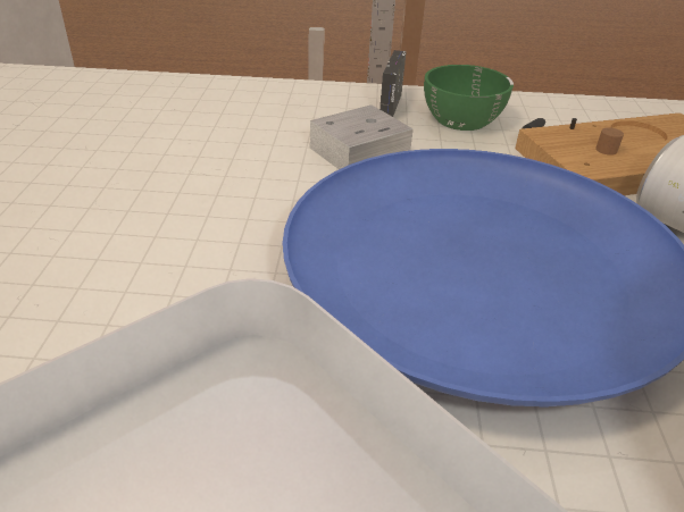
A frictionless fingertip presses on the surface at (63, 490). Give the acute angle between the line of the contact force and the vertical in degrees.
0
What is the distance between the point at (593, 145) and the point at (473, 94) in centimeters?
15.0
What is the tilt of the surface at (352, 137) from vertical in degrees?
88
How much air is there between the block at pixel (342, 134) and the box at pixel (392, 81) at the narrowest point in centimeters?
3.0
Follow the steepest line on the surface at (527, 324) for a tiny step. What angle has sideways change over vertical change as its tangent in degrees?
90
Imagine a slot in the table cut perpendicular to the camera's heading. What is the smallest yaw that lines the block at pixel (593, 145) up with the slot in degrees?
16
